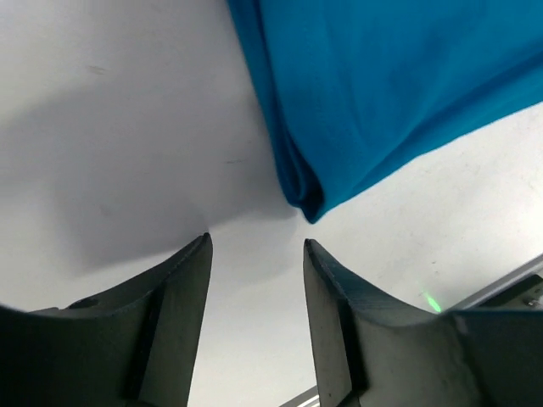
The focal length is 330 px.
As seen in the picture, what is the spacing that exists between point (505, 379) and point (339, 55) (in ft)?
0.395

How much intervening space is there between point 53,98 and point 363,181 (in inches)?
5.14

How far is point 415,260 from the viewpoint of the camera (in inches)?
9.32

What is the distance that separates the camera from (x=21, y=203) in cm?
11.7

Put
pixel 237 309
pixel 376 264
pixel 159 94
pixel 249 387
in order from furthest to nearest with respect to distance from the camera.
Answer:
pixel 249 387 → pixel 376 264 → pixel 237 309 → pixel 159 94

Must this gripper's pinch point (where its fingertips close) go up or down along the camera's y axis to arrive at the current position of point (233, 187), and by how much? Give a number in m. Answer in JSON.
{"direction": "up", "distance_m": 0.025}

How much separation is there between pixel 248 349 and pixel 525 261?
27.3cm

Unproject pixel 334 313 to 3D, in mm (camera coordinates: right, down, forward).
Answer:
(15, 26, 79)

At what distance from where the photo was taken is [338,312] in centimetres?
7.5

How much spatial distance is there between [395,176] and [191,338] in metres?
0.130

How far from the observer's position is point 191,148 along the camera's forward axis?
0.128 m

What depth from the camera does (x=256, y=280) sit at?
18.7 centimetres

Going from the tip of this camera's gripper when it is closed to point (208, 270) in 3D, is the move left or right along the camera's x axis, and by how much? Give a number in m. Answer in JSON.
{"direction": "left", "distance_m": 0.020}

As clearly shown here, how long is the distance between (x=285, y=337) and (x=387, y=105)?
0.167m

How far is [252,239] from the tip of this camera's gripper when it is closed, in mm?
18

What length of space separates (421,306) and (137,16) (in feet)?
0.951

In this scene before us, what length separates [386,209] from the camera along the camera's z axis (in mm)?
192

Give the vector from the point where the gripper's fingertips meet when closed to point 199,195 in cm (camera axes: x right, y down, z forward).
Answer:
(-2.4, -2.2, -0.8)

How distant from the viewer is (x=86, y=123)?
0.360 ft

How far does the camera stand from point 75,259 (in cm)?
13.8

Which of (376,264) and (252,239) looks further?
(376,264)

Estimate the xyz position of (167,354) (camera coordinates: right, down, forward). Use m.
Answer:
(-0.027, 0.040, 0.088)

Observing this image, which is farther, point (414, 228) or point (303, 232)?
point (414, 228)

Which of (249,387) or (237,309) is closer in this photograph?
(237,309)

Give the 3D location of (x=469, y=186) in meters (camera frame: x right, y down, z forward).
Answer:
(0.126, -0.012, 0.208)

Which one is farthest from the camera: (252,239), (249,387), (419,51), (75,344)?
(249,387)

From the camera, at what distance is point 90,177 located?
120 mm
